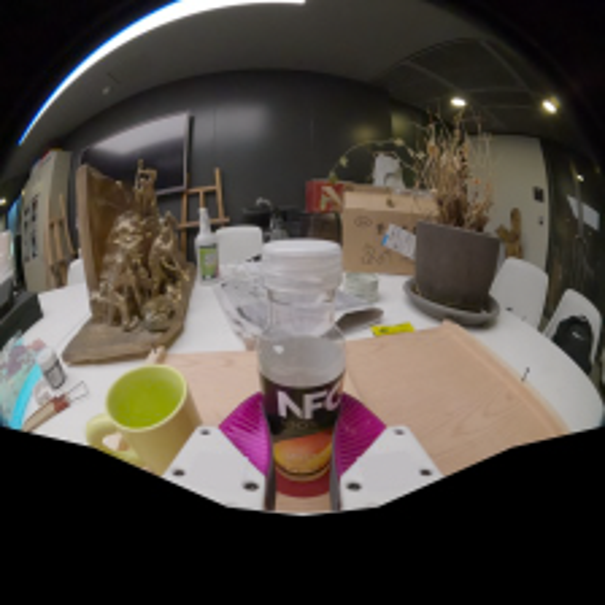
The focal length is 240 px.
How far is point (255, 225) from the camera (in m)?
2.204
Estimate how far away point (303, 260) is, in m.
0.088
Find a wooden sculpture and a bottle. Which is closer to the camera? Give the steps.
Wooden sculpture: at (136, 306), depth ≈ 36.6 cm
Bottle: at (298, 349), depth ≈ 9.9 cm
Compare the depths: 9.9 < 36.6
Closer to the camera: bottle
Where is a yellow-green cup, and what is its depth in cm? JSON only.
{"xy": [155, 411], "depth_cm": 17.9}
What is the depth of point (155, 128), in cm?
148.3
